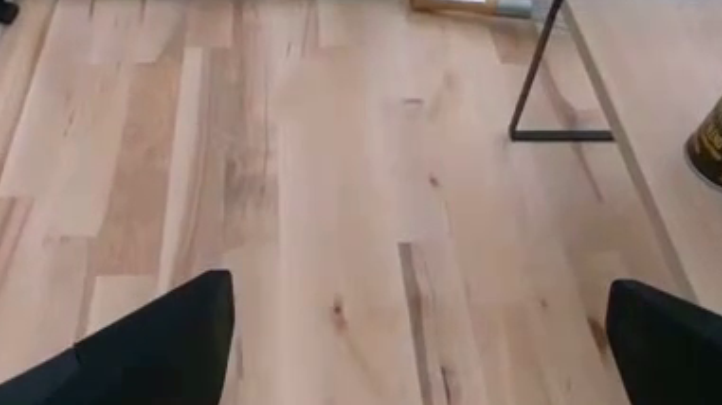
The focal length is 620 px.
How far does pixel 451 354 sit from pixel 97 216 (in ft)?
0.935

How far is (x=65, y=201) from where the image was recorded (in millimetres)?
478

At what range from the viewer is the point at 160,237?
466 mm

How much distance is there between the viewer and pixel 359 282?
17.87 inches

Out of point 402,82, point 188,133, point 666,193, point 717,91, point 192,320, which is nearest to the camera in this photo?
point 192,320

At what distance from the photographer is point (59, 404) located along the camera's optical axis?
0.062 metres

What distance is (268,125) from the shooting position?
21.29 inches

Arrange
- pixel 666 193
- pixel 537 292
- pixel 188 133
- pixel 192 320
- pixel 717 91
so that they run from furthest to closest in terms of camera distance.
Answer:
1. pixel 188 133
2. pixel 537 292
3. pixel 717 91
4. pixel 666 193
5. pixel 192 320

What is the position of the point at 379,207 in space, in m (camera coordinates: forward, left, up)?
(0.497, -0.015, -0.004)

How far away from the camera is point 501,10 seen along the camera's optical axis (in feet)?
2.099

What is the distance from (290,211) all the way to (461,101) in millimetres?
201

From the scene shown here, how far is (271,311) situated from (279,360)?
37mm

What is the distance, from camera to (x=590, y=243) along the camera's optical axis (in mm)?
490

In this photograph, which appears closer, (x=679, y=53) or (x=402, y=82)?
(x=679, y=53)

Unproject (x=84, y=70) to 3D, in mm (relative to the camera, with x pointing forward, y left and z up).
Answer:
(565, 255, 121)

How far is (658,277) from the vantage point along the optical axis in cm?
47.5

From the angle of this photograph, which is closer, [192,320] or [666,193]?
[192,320]

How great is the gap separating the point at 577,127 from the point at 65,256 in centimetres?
44.5

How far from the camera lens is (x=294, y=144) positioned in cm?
52.9

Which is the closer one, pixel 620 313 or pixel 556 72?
pixel 620 313

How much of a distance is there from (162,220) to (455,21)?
0.367 meters

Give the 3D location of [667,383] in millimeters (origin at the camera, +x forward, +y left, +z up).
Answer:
(89, -45, -26)
